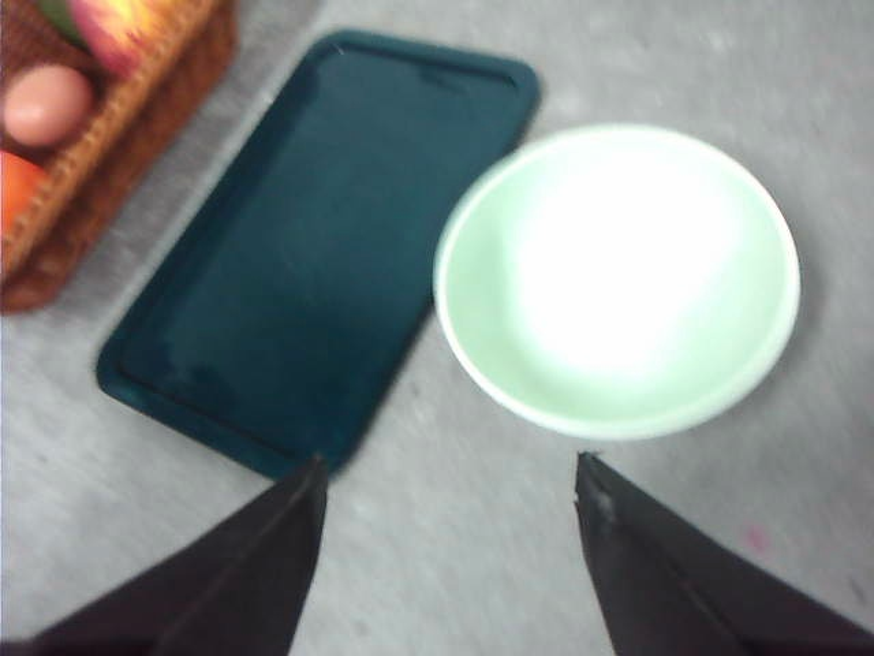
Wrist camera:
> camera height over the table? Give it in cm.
about 27.8cm
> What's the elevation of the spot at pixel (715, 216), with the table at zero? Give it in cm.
about 3.4cm
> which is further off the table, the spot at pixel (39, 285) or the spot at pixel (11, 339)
the spot at pixel (39, 285)
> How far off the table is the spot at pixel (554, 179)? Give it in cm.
about 3.4cm
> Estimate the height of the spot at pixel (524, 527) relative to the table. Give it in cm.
about 0.0cm
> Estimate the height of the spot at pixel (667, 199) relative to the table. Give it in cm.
about 2.6cm
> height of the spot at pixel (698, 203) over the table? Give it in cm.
about 3.2cm
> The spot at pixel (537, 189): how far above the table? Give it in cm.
about 3.3cm
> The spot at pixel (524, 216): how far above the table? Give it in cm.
about 2.4cm
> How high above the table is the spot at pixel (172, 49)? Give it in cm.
about 5.9cm
